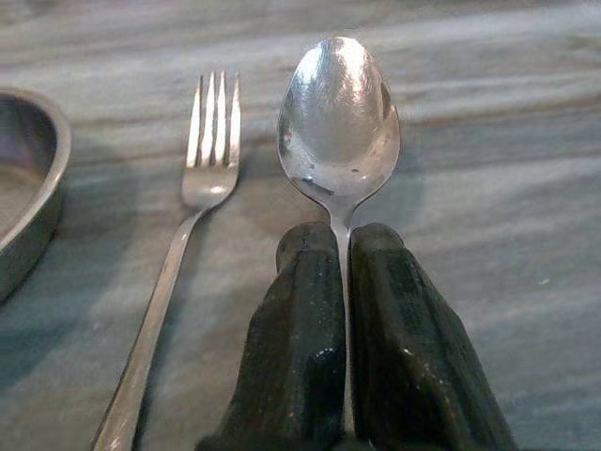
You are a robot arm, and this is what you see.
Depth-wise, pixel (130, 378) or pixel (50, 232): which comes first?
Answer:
Pixel (130, 378)
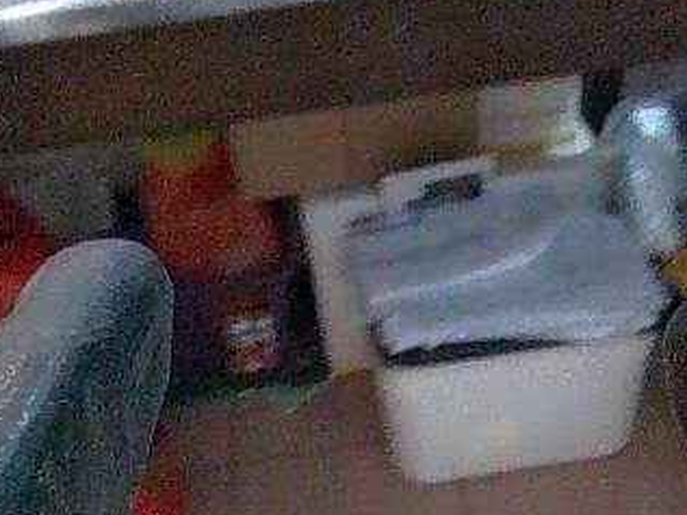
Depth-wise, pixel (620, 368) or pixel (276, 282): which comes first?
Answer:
Pixel (620, 368)
